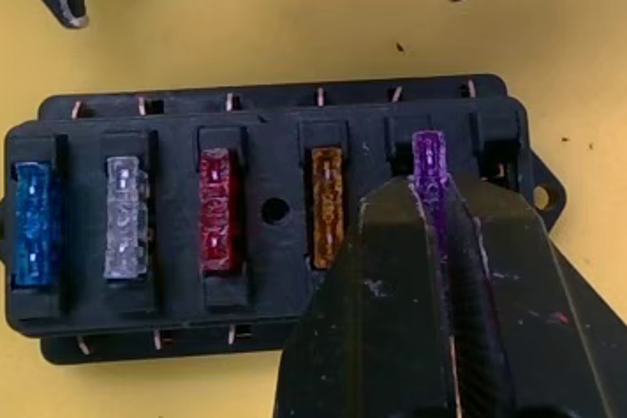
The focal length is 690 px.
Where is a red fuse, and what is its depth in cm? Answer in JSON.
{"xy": [219, 175], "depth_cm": 11.4}
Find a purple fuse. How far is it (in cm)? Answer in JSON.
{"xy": [430, 154], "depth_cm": 10.6}
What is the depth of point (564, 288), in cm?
7.0
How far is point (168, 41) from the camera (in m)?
0.145
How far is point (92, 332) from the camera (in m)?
0.113
